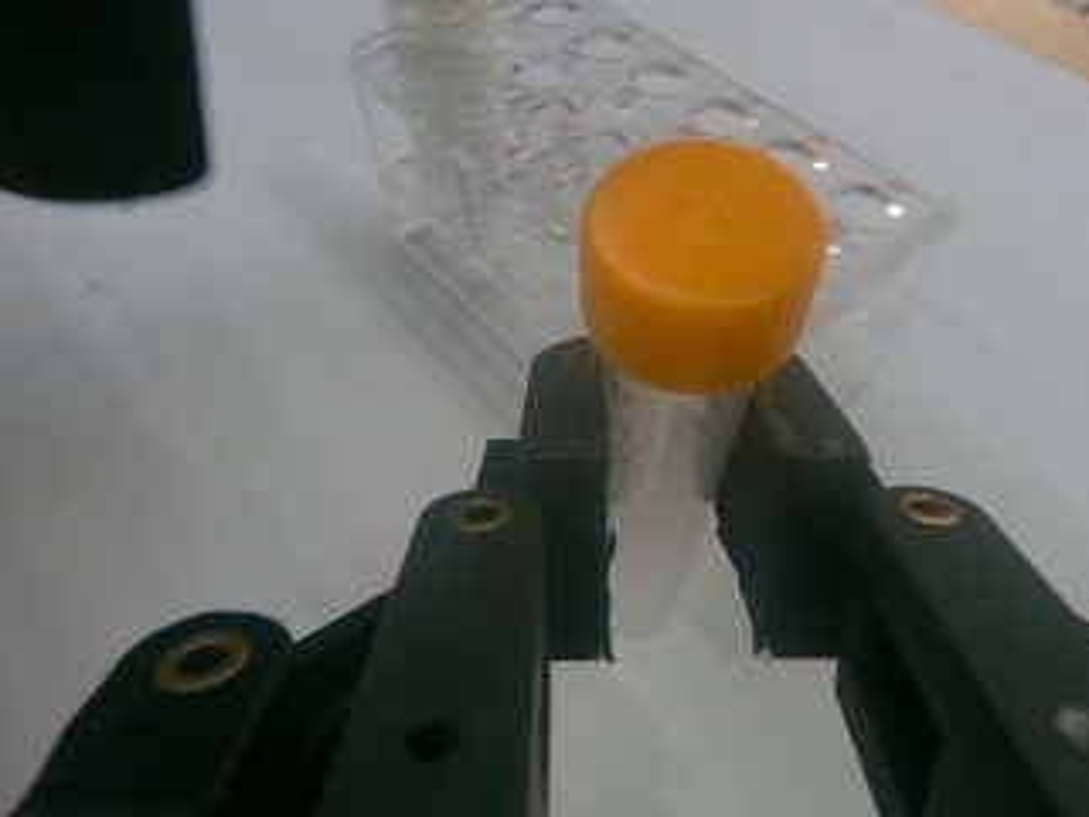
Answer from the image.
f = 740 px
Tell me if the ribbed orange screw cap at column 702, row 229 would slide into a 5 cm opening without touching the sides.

yes

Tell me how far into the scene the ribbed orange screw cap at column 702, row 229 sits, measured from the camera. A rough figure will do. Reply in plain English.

In camera coordinates, the ribbed orange screw cap at column 702, row 229 has a depth of 6 cm.

